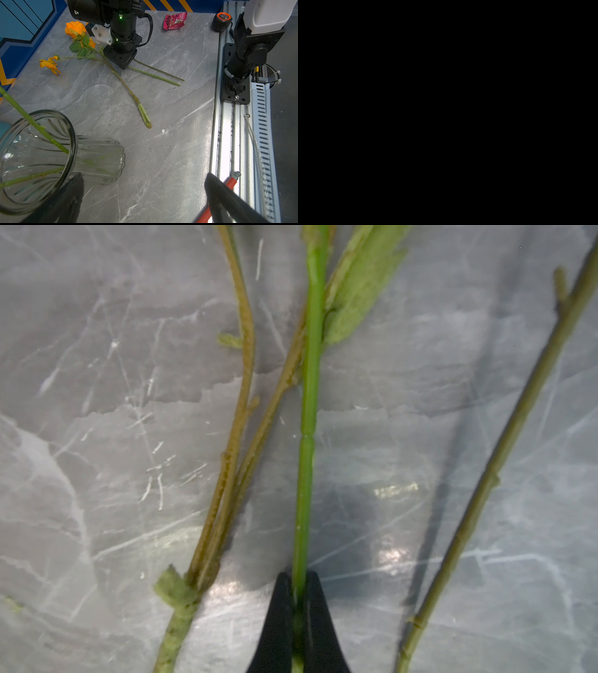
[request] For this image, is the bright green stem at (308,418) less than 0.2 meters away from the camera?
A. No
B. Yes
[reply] B
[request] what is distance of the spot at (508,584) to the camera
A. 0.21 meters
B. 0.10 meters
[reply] B
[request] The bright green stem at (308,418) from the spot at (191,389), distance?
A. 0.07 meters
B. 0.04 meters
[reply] B
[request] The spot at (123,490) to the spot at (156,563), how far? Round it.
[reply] 0.03 meters
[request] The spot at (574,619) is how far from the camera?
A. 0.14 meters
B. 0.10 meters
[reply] B
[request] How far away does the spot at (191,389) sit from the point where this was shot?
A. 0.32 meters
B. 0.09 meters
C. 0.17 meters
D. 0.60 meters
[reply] B
